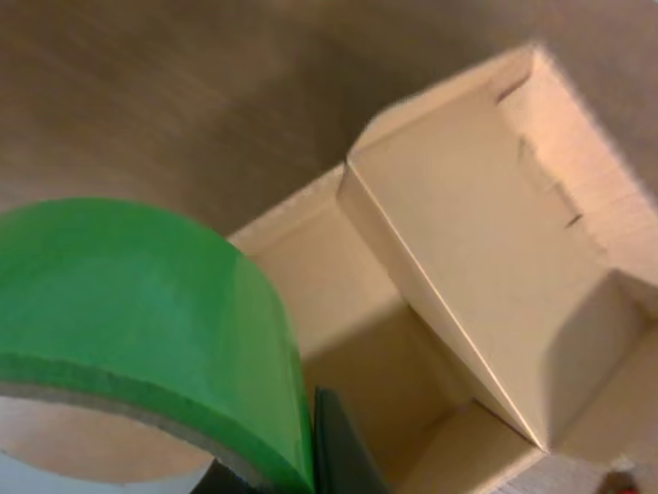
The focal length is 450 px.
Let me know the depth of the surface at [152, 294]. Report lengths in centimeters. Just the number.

6.4

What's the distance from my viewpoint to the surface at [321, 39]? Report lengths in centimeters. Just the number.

35.9

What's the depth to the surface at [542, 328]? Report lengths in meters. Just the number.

0.270

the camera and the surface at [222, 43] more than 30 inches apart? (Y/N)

N.

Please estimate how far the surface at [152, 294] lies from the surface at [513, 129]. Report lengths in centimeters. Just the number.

29.6

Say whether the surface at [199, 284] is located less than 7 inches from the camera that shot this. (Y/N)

Y.

